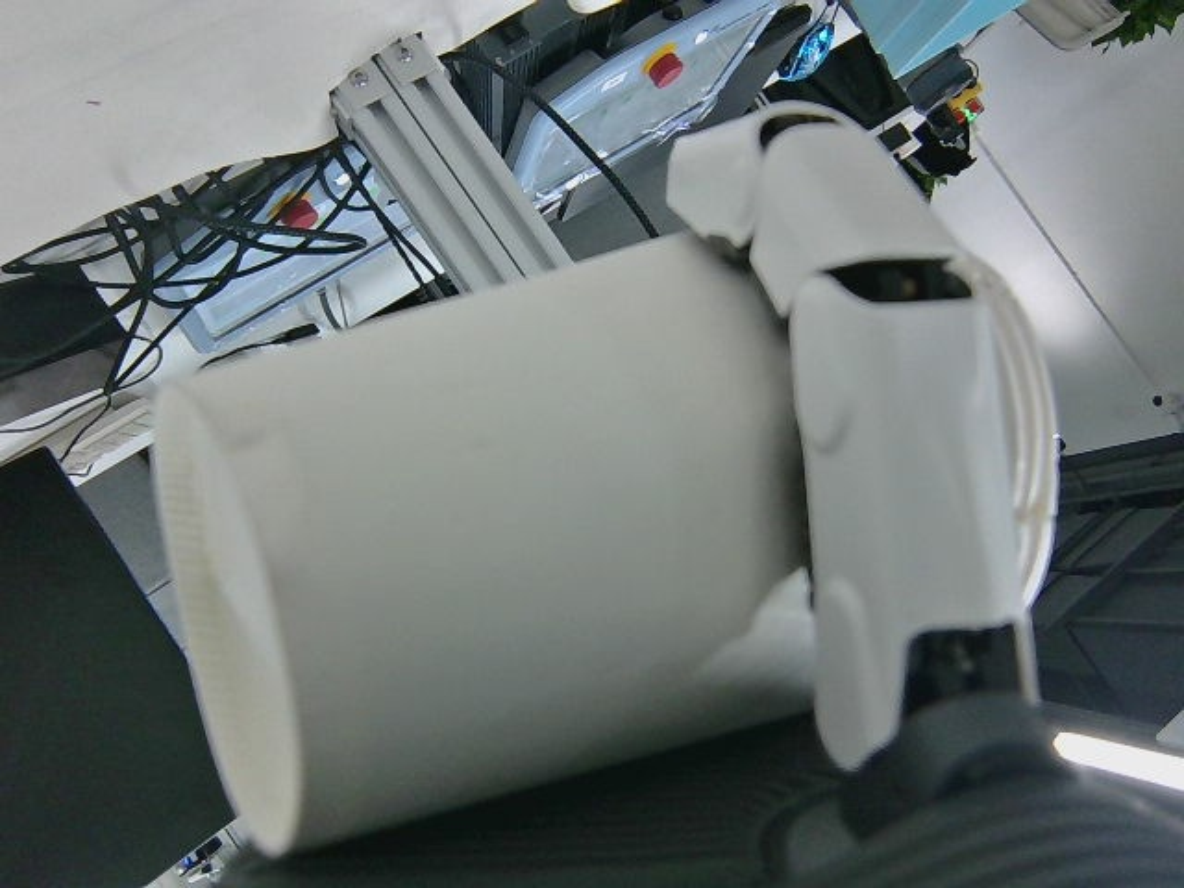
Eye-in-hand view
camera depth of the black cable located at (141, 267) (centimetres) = 62.7
